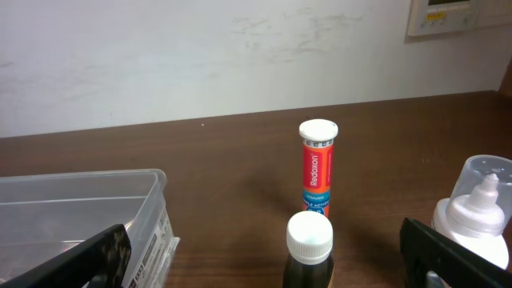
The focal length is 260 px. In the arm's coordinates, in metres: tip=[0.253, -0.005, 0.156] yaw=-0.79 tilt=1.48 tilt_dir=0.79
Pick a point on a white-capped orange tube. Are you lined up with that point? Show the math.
White-capped orange tube: at (318, 173)
Where the gripper would land if lowered vertically: below the picture
Offset right in the picture ≈ 0.052 m
Offset up in the picture ≈ 0.134 m
Picture right, in the arm's axes = (cos(yaw), sin(yaw)) = (cos(-0.79), sin(-0.79)) = (0.704, -0.710)
Picture up, in the arm's axes = (-sin(yaw), cos(yaw)) = (0.710, 0.704)
Move = offset right × picture right + offset up × picture up = 0.052 × (0.704, -0.710) + 0.134 × (0.710, 0.704) = (0.132, 0.057) m
Goal = tip + move = (0.253, -0.005) + (0.132, 0.057) = (0.385, 0.052) m
Length of the move = √(0.132² + 0.057²) = 0.144 m
Lined up (within 0.02 m)? 0.144 ≥ 0.02, so no
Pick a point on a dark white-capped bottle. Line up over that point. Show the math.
Dark white-capped bottle: at (309, 245)
Where the gripper would land if lowered vertically: below the picture
Offset right in the picture ≈ 0.028 m
Offset up in the picture ≈ 0.041 m
Picture right, in the arm's axes = (cos(yaw), sin(yaw)) = (cos(-0.79), sin(-0.79)) = (0.704, -0.710)
Picture up, in the arm's axes = (-sin(yaw), cos(yaw)) = (0.710, 0.704)
Move = offset right × picture right + offset up × picture up = 0.028 × (0.704, -0.710) + 0.041 × (0.710, 0.704) = (0.049, 0.009) m
Goal = tip + move = (0.253, -0.005) + (0.049, 0.009) = (0.302, 0.004) m
Length of the move = √(0.049² + 0.009²) = 0.050 m
Lined up before moving (within 0.02 m)? 0.050 ≥ 0.02, so no
